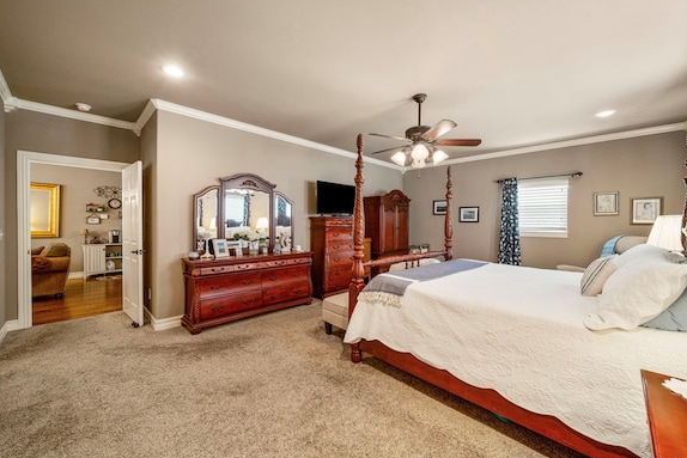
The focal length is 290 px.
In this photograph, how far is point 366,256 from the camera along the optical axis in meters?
5.51

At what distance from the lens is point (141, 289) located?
11.5 feet

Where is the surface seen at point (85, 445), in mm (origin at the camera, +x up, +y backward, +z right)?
(-1229, -1718, -1460)

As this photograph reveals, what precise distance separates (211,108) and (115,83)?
2.91 ft

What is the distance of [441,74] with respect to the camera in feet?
8.36

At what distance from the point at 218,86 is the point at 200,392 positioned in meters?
2.73

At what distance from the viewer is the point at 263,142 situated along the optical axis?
430 centimetres

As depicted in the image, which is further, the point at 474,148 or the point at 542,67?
the point at 474,148

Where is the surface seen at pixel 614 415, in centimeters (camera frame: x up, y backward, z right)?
(-87, -132, 127)

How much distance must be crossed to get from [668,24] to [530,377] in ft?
8.02

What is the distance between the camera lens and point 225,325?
3.52 metres

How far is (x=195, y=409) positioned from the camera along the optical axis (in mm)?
2017

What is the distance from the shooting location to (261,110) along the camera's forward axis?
138 inches

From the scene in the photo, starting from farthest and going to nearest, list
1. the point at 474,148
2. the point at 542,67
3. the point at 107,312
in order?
the point at 474,148 > the point at 107,312 > the point at 542,67

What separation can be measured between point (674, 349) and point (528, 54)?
7.06 ft

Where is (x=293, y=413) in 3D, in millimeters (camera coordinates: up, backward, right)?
(-1227, -1963, -325)

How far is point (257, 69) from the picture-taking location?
256cm

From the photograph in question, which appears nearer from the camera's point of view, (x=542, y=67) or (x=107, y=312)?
(x=542, y=67)

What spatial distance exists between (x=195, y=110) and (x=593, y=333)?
4.20m

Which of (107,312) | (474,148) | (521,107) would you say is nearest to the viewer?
(521,107)

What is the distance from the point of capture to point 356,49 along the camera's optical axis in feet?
7.28

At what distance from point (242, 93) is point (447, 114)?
2373 millimetres

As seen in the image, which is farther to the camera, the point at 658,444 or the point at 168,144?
the point at 168,144
